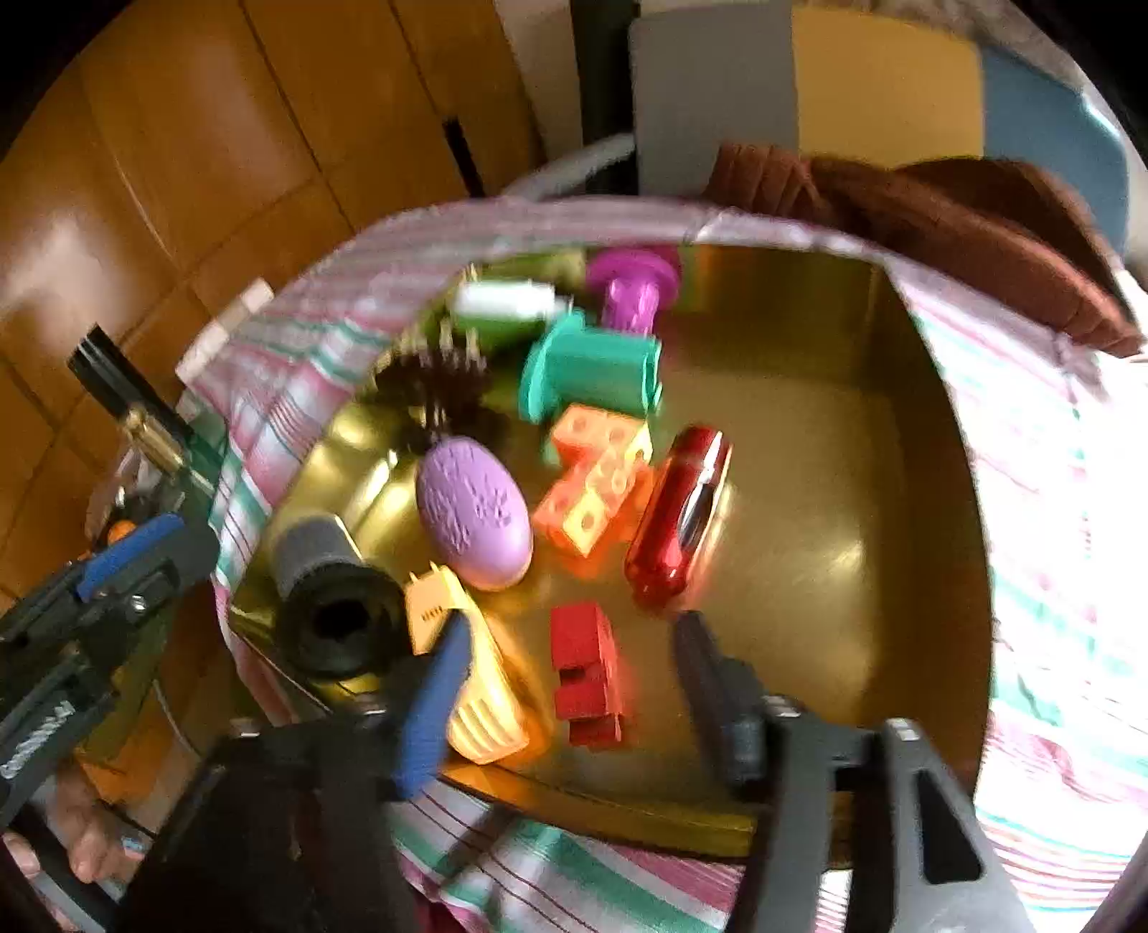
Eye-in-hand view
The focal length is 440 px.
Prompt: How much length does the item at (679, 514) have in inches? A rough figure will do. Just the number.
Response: 3

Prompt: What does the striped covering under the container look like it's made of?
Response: It looks like woven fabric.

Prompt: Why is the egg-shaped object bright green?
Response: It isn't green; the egg-shaped object is purple.

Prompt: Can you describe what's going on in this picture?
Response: A shiny gold tray holding a mix of small colourful objects sits on a striped cloth, with dark gripper jaws reaching in from the bottom edge. Most of the items are gathered on the left and in the middle, leaving the right side empty. Behind it are a brown cloth-like item and panels in grey, yellow and blue, and a hand is visible at the lower left.

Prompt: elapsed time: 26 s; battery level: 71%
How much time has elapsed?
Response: 26 seconds

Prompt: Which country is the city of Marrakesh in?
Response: Marrakesh is in Morocco.

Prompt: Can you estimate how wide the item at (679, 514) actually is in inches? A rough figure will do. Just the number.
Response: 1

